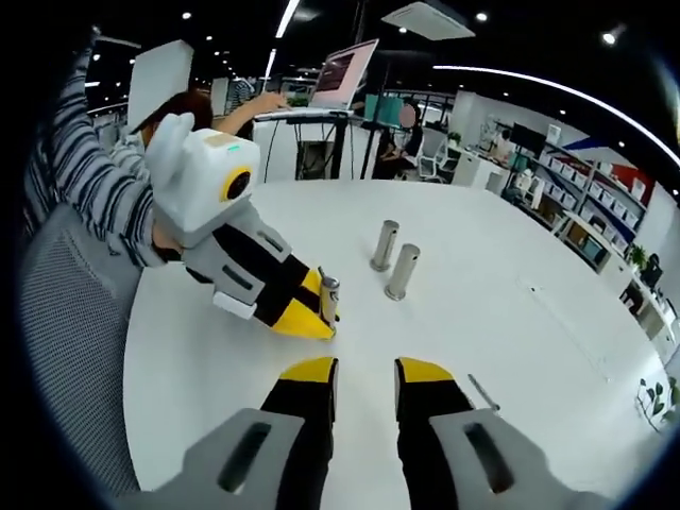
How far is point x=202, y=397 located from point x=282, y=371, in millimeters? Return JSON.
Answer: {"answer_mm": 77}
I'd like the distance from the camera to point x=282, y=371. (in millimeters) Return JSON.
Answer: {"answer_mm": 165}
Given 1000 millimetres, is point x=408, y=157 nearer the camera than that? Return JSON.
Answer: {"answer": false}
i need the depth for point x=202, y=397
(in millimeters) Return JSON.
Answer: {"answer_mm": 124}
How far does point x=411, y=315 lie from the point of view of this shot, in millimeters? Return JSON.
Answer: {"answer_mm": 240}
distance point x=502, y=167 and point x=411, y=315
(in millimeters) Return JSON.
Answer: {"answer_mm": 3908}
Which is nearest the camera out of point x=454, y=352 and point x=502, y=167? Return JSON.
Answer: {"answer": "point x=454, y=352"}
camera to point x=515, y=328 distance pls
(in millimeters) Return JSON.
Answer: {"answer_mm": 239}
